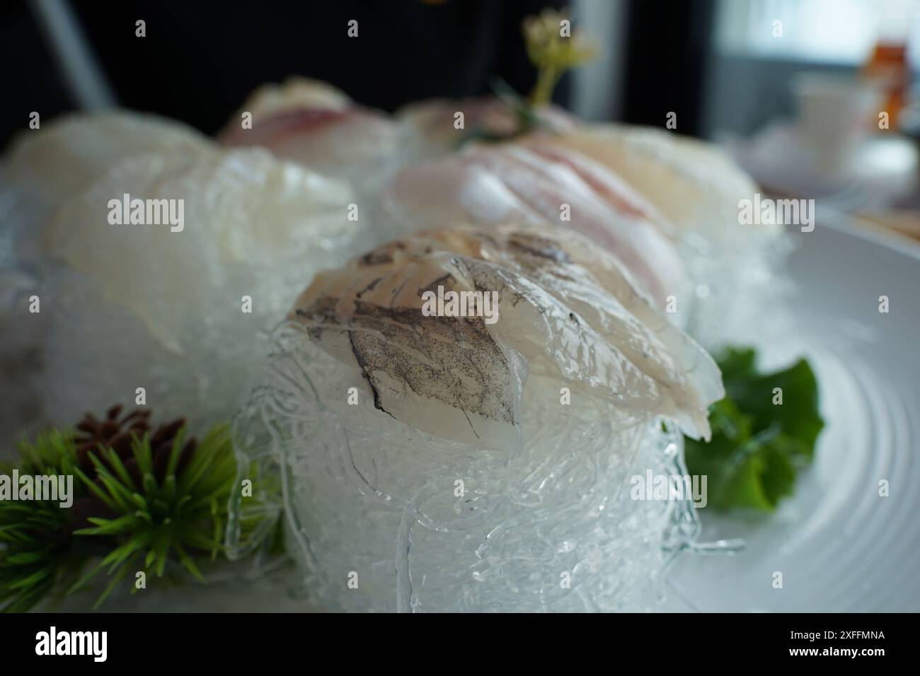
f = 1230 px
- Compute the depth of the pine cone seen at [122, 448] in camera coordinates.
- 21.7 centimetres
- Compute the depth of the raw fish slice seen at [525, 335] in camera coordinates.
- 18.9 centimetres
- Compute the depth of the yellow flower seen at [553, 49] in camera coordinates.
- 36.5 centimetres
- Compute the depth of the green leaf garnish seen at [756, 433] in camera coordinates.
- 25.9 centimetres
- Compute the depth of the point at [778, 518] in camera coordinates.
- 23.5 centimetres
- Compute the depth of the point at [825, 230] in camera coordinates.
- 35.8 centimetres
